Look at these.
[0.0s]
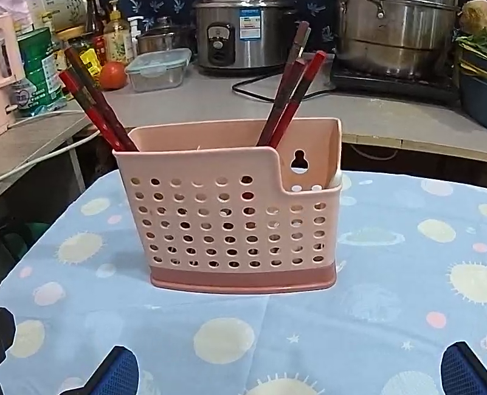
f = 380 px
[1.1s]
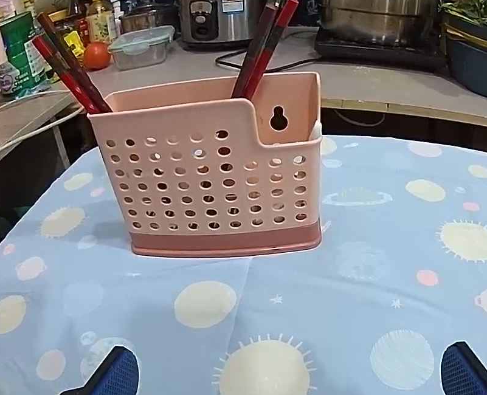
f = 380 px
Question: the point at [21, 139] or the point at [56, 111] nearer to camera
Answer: point at [21, 139]

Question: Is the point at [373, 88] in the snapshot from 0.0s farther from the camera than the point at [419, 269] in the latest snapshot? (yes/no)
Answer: yes

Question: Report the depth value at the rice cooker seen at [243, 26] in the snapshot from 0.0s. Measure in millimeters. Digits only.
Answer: 812

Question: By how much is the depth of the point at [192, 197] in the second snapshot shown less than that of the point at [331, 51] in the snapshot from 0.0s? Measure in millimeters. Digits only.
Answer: 812

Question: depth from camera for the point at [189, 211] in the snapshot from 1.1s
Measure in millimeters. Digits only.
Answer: 327

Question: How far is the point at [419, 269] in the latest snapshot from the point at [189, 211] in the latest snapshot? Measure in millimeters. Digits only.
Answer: 208

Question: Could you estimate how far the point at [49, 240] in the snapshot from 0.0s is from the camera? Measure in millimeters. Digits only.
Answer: 455

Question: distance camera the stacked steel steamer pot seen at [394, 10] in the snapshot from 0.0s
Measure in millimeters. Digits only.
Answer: 627

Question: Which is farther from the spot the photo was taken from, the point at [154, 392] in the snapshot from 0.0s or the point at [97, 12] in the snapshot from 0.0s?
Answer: point at [97, 12] in the snapshot from 0.0s

